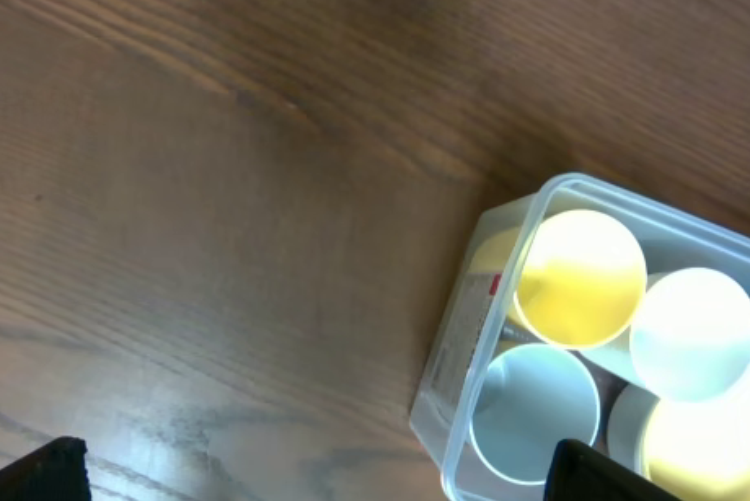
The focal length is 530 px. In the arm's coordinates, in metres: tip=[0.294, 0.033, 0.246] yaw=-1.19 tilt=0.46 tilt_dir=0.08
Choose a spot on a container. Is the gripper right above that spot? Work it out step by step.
Container: pixel (685, 243)
Going straight down, the gripper lands at: (252, 321)
Gap right in the image ≈ 0.242 m
Gap up in the image ≈ 0.052 m
Image right, in the arm's axes = (cos(yaw), sin(yaw)) = (cos(-1.19), sin(-1.19)) = (0.372, -0.928)
Image up, in the arm's axes = (-sin(yaw), cos(yaw)) = (0.928, 0.372)
Move = gap right × image right + gap up × image up = 0.242 × (0.372, -0.928) + 0.052 × (0.928, 0.372) = (0.138, -0.205) m
New position = tip + move = (0.294, 0.033) + (0.138, -0.205) = (0.432, -0.172) m
Length of the move = √(0.138² + (-0.205)²) = 0.247 m
Lined up (within 0.02 m)? 0.247 ≥ 0.02, so no
